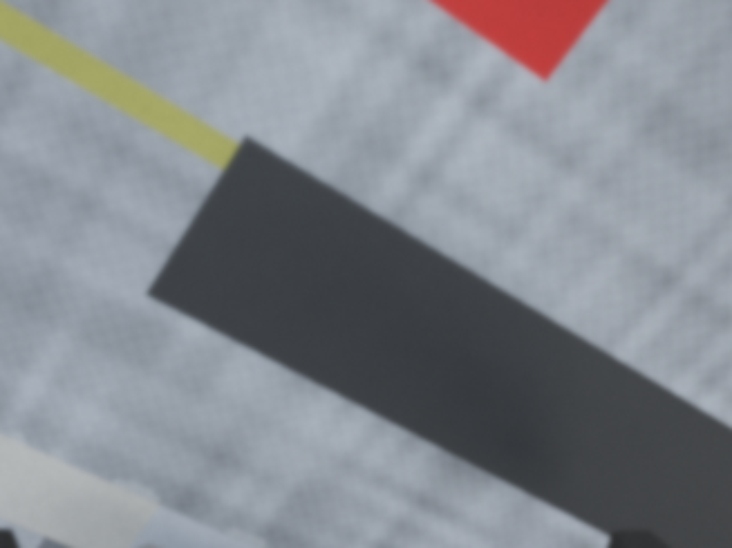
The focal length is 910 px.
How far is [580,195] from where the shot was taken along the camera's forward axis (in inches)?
4.62

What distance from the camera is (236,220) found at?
11.4 cm

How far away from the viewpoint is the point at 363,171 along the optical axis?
4.44 inches

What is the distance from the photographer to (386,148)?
0.367 feet
